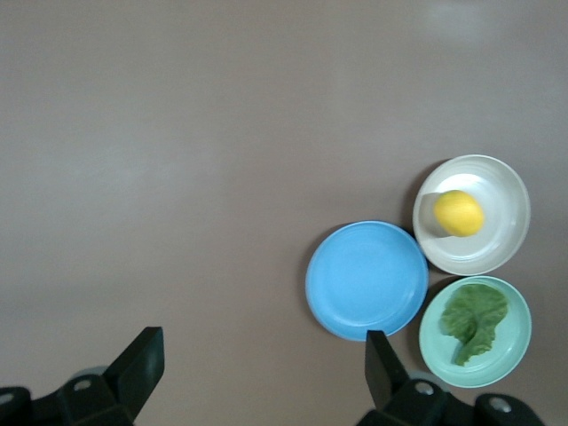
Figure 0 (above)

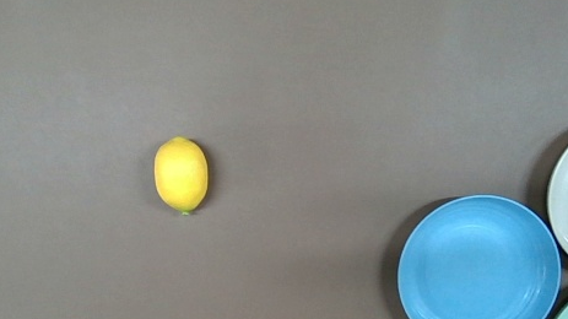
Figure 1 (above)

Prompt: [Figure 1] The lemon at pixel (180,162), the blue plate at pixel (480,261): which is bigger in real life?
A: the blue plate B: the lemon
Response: A

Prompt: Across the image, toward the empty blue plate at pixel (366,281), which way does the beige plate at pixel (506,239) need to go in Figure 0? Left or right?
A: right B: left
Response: B

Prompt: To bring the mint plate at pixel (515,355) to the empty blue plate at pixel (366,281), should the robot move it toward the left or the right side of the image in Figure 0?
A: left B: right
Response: A

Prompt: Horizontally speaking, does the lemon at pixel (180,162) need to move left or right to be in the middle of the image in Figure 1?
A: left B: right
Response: B

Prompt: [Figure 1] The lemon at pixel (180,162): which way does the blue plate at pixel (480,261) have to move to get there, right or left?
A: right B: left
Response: B

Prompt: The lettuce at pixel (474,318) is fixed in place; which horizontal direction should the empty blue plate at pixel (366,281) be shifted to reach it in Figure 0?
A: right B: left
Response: A

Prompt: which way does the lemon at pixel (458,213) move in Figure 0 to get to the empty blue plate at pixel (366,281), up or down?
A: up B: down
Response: B

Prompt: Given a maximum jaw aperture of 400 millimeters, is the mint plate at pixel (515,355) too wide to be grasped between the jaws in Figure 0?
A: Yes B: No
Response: B

